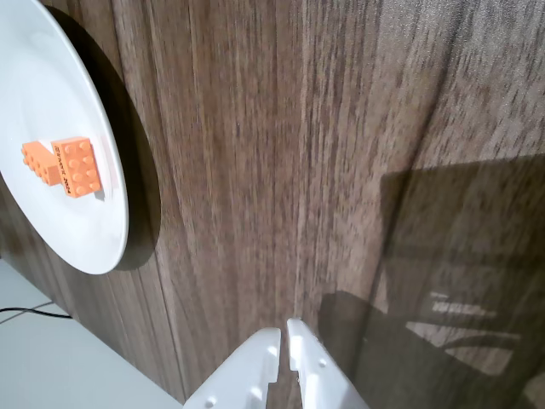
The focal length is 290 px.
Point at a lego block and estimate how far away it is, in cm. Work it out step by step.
Location: (77, 165)
Opposite edges: (70, 139), (84, 194)
Apparent span = √((84 − 70)² + (194 − 139)²) = 57 px
Real span ≈ 3.4 cm
Depth = focal length × real span / apparent span = 290 × 3.4 / 57 = 17.3 cm
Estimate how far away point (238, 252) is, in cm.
16.5
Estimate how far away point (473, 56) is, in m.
0.08
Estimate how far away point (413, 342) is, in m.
0.12
